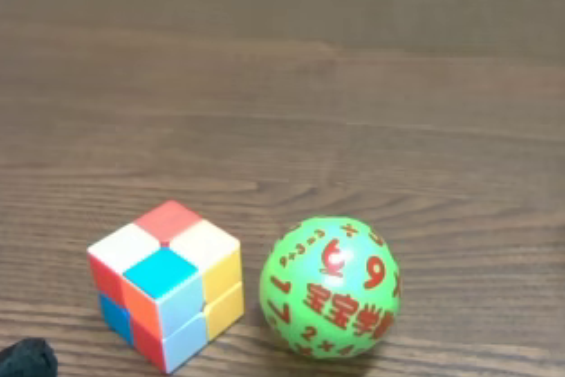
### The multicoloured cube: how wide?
7.0 centimetres.

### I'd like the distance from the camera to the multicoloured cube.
26.1 centimetres.

